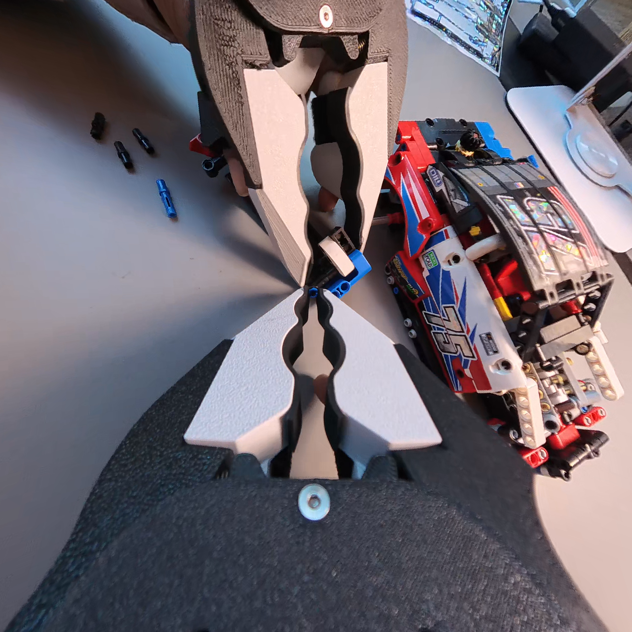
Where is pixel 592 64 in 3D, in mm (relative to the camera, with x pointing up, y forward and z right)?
(316, 332, 346)

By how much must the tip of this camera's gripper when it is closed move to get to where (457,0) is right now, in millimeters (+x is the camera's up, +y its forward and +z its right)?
(391, 188, 182)

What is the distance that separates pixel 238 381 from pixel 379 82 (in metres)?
0.148

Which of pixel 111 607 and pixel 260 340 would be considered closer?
pixel 111 607

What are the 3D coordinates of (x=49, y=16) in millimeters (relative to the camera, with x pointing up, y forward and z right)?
(196, 174, -175)

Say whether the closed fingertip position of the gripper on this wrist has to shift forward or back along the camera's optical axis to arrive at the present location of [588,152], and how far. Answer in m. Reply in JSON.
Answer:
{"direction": "forward", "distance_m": 0.159}

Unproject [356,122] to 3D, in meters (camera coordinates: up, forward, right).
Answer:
(0.093, 0.128, 0.020)

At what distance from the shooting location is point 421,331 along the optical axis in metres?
0.178

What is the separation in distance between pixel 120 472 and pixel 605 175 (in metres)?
0.493

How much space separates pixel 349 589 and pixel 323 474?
113 mm

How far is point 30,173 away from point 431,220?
22.4 cm

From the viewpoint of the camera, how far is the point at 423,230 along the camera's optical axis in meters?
0.159

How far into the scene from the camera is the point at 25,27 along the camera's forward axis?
0.548 feet

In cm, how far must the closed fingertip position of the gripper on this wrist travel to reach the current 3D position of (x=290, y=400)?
8.8

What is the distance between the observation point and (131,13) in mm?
135

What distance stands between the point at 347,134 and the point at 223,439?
14.2 centimetres

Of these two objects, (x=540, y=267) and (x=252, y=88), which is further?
(x=540, y=267)

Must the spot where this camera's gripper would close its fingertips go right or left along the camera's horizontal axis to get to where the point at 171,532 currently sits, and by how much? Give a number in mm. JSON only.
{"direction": "left", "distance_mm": 25}

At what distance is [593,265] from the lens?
14.8 cm

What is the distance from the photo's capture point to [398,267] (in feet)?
0.579

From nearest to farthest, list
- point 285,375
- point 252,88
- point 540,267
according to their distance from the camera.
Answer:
point 285,375 → point 252,88 → point 540,267

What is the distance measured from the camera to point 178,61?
19.3cm

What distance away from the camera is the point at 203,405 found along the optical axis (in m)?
0.072

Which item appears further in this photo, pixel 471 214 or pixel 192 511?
pixel 471 214

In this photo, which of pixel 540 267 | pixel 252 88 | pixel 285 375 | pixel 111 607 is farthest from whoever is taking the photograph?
pixel 540 267

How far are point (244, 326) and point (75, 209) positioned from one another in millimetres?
111

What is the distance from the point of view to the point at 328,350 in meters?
0.109
